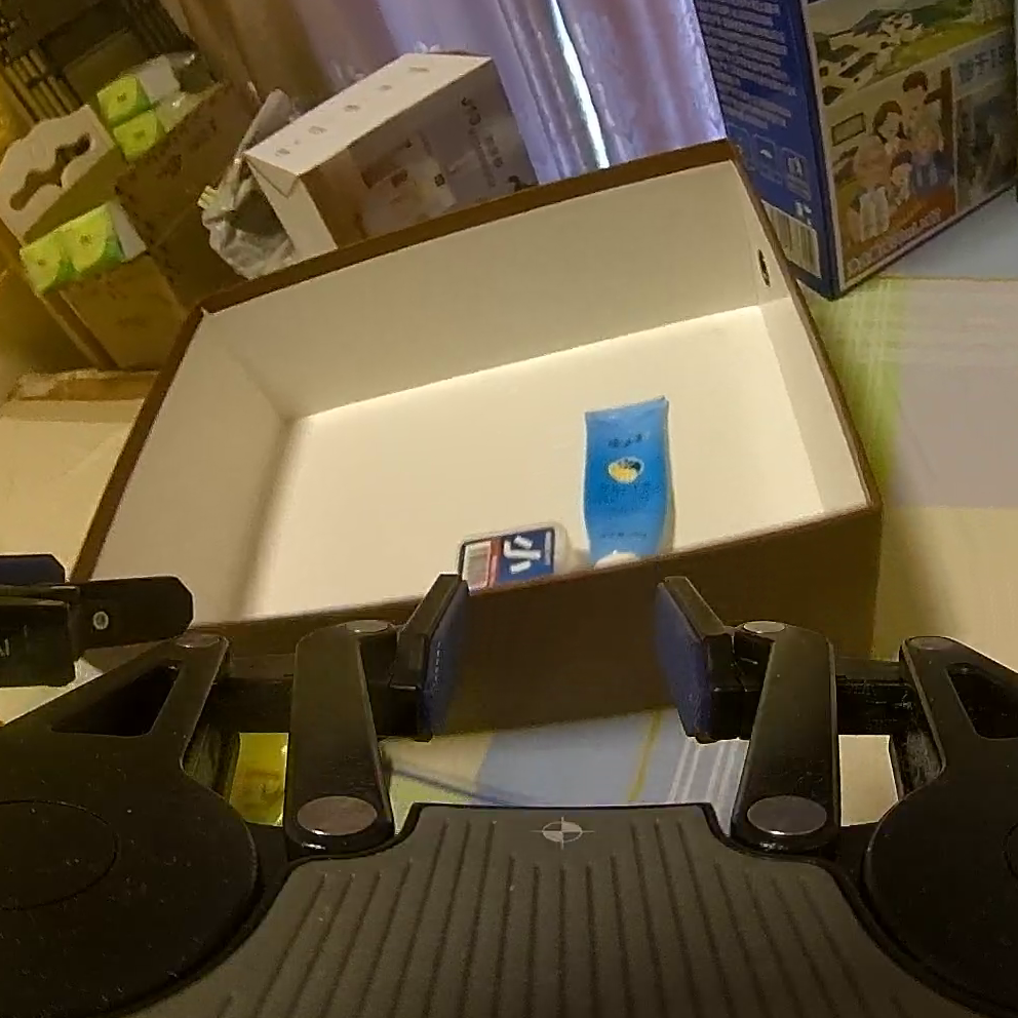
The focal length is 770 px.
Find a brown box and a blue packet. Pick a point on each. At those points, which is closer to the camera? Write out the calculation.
Brown box: at (383, 401), depth ≈ 50.7 cm
Blue packet: at (627, 458), depth ≈ 40.4 cm
Depths: 40.4 < 50.7
Closer to the camera: blue packet
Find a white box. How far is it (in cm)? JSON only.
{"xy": [422, 138], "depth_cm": 54.3}
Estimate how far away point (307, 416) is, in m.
0.522
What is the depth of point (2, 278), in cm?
122.0
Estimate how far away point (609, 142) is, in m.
1.497
